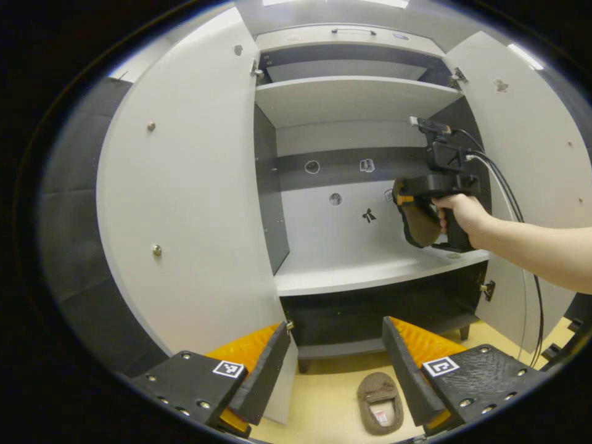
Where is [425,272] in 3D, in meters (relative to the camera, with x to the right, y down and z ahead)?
(0.228, 0.105, 0.285)

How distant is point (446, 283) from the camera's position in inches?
17.08

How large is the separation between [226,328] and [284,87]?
18.14 inches

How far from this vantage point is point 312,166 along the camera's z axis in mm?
534

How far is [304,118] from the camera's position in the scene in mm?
485

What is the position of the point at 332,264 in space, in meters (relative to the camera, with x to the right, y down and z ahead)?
(0.078, 0.108, 0.420)

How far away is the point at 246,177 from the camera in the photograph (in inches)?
10.69

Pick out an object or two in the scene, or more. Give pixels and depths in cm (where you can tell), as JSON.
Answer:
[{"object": "shoe cabinet", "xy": [359, 98], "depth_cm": 37.1}, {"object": "floor", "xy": [322, 413]}]

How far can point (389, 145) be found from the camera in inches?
19.30

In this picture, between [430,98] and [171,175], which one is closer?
[171,175]

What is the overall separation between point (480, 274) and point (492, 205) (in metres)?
0.186

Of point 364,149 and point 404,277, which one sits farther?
point 364,149

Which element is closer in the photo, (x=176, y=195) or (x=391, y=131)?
(x=176, y=195)

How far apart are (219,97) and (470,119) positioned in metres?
0.506

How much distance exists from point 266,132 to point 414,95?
0.384m

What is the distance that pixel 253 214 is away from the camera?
285 millimetres

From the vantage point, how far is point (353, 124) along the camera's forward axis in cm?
49.8

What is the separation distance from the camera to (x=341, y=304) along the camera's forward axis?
1.693 feet
